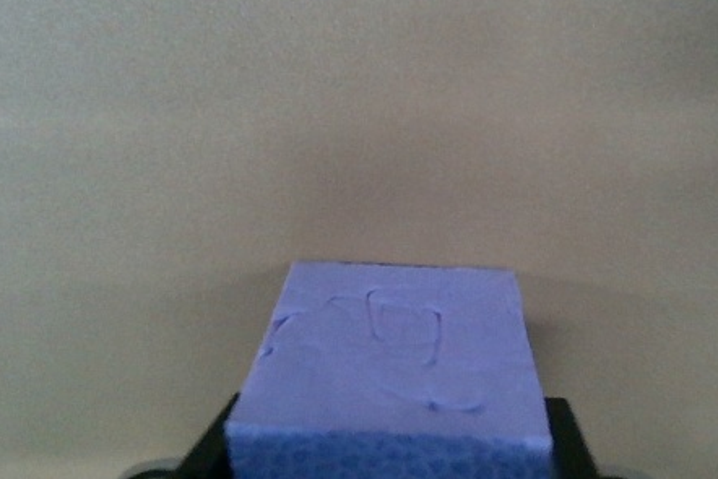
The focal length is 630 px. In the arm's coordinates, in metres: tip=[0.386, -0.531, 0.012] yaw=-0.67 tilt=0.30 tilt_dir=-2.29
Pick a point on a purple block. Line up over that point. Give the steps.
Purple block: pixel (390, 439)
Where the gripper would land: (405, 390)
Error right in the picture ~ 0.002 m
Error up in the picture ~ 0.039 m (measured in the arm's xy plane; from this camera angle, the point appears below the landing spot)
Picture right, in the arm's axes = (cos(yaw), sin(yaw)) = (cos(-0.67), sin(-0.67)) = (0.784, -0.621)
Picture up, in the arm's axes = (-sin(yaw), cos(yaw)) = (0.621, 0.784)
Move = error right * picture right + error up * picture up = 0.002 * (0.784, -0.621) + 0.039 * (0.621, 0.784) = (0.026, 0.029) m
Goal = tip + move = (0.386, -0.531) + (0.026, 0.029) = (0.412, -0.502) m
Distance to move = sqrt(0.026**2 + 0.029**2) = 0.039 m
Lined up to begin with (within 0.02 m)? 0.039 >= 0.02, so no
